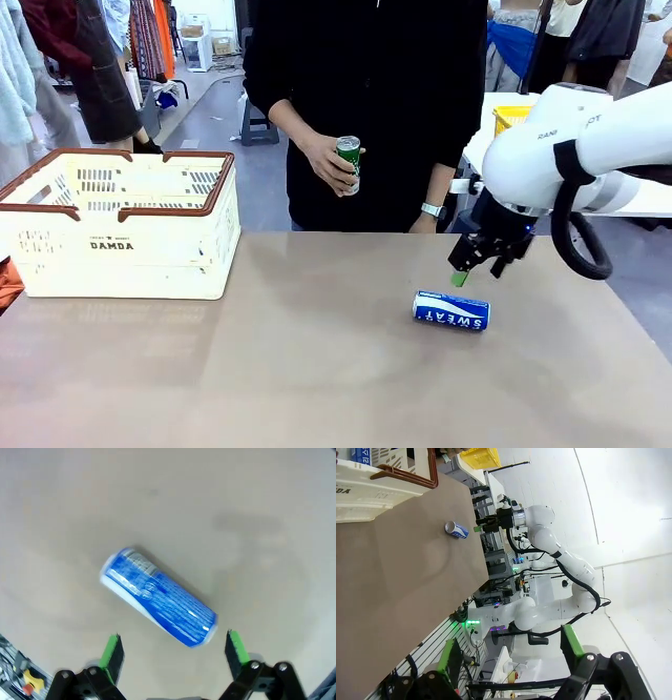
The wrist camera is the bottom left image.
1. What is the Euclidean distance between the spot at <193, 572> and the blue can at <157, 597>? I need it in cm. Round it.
6 centimeters.
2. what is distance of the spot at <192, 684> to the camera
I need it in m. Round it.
0.28 meters.
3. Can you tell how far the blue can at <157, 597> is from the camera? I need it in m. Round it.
0.20 meters.
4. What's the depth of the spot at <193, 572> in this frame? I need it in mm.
238 millimeters.
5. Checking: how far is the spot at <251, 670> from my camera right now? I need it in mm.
92 millimeters.
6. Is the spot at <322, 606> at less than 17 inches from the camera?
Yep.
